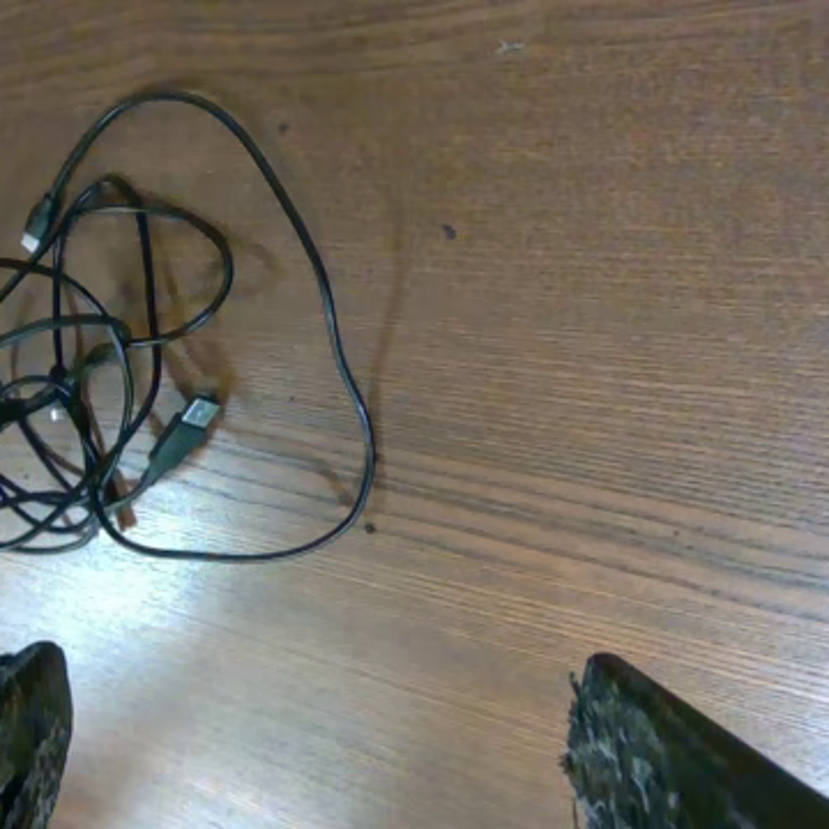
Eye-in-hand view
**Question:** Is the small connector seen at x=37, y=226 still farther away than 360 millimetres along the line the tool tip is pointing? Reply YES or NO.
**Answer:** NO

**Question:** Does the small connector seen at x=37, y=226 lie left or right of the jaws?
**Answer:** left

